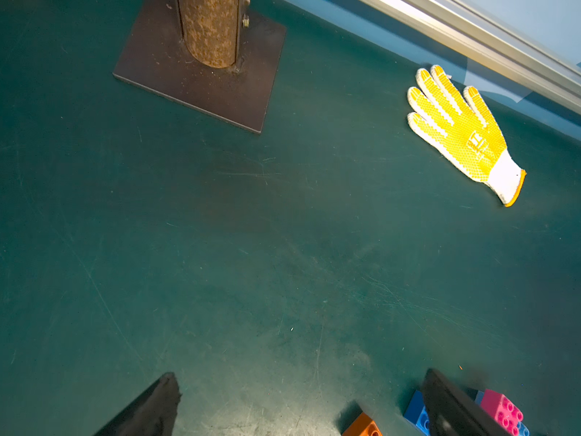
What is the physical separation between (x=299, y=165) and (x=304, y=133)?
0.129 feet

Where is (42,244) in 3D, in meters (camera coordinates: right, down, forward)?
(-0.200, 0.020, 0.206)

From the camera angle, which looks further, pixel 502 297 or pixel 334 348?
pixel 502 297

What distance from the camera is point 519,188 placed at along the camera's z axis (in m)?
0.355

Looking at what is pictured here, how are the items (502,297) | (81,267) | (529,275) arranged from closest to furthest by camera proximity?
(81,267) → (502,297) → (529,275)

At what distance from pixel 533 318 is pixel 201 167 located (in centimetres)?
48.3

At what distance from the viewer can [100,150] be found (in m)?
0.233

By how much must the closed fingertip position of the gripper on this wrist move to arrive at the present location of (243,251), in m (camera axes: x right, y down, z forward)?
(-0.051, -0.023, 0.152)

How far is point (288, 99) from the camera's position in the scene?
0.298 meters

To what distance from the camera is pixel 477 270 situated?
0.319m

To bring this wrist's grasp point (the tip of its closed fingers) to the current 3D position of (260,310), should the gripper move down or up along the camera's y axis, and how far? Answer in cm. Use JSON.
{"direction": "down", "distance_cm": 3.0}

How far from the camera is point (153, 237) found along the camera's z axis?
8.95 inches

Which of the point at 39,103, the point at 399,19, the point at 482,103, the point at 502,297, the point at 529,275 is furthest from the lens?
the point at 482,103

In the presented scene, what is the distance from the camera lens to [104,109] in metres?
0.243

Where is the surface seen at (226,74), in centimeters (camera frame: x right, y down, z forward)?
(-7.1, -14.9, 28.3)

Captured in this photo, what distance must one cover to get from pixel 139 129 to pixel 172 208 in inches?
3.13

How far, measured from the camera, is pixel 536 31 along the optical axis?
32.3 centimetres

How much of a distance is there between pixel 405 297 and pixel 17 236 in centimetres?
37.0

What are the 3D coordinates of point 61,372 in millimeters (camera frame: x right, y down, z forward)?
(-176, 112, 190)

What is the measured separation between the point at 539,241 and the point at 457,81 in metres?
0.273

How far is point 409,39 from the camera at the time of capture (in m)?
0.359

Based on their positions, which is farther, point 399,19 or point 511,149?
point 511,149

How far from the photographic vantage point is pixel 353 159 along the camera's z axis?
304 mm

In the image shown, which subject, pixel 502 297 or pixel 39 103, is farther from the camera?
pixel 502 297

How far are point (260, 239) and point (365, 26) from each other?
1.049ft

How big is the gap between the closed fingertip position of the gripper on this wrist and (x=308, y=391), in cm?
17.4

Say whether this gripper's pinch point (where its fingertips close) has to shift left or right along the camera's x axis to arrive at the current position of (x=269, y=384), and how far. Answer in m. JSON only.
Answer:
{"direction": "left", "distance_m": 0.024}
